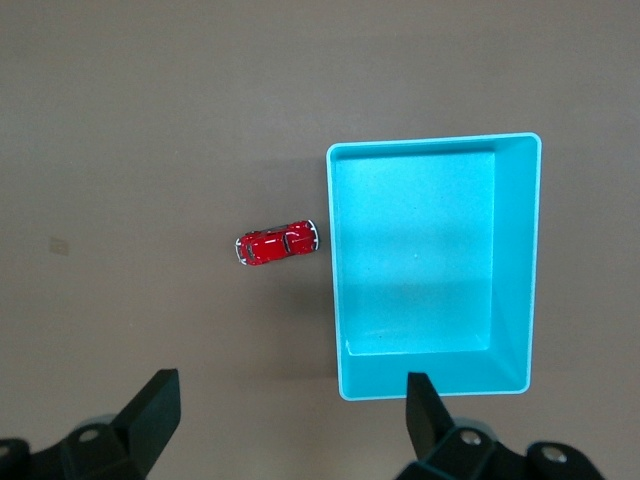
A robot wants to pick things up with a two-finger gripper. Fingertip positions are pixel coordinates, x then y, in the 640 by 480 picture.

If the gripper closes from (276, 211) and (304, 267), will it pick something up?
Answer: Yes

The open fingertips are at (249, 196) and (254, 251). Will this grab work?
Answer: No

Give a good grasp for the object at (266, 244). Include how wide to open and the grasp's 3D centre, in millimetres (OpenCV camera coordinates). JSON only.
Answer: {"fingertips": [[272, 222], [282, 262]], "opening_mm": 60, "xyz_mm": [-64, 1, 549]}

